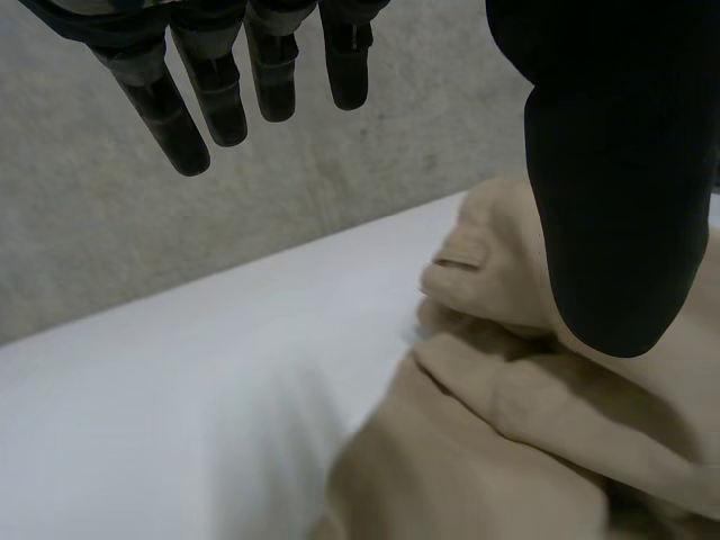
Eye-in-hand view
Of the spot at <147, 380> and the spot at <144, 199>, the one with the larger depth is the spot at <144, 199>.
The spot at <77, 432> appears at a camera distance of 40.3 centimetres.
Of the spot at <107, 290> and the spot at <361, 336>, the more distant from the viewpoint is the spot at <107, 290>.
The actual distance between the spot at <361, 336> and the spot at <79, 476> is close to 26.6 centimetres.
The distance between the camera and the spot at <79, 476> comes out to 34.8 centimetres.
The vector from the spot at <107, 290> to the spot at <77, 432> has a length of 31.7 centimetres.
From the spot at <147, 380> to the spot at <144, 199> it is 30.3 centimetres.
